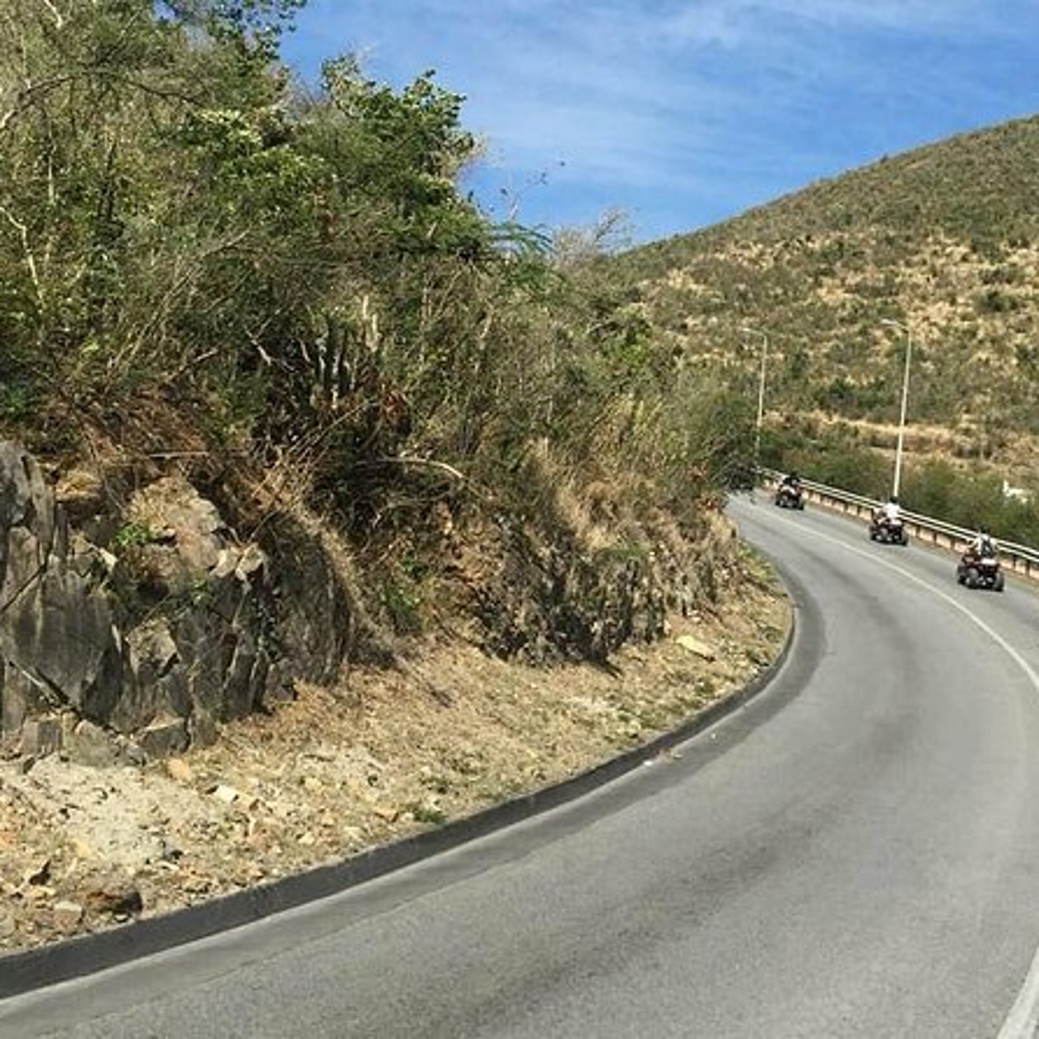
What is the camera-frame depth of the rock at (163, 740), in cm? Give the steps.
Edge pixels: (136, 736), (188, 736)
Actual size across the view ≈ 33.2 cm
Size in pixels = 188 − 136 = 52 px
Focal length ≈ 1360 px
Distance from the camera = focal length × actual size / size in pixels = 1360 × 33.2 / 52 = 868.3 cm
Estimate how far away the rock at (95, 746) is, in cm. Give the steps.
Edge pixels: (65, 748), (119, 748)
Actual size across the view ≈ 31.6 cm
Size in pixels = 119 − 65 = 54 px
Distance from the camera = focal length × actual size / size in pixels = 1360 × 31.6 / 54 = 795.9 cm
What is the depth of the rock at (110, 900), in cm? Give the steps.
Edge pixels: (85, 902), (142, 900)
Actual size across the view ≈ 28.2 cm
Size in pixels = √((142 − 85)² + (902 − 900)²) = 57 px
Distance from the camera = focal length × actual size / size in pixels = 1360 × 28.2 / 57 = 672.8 cm
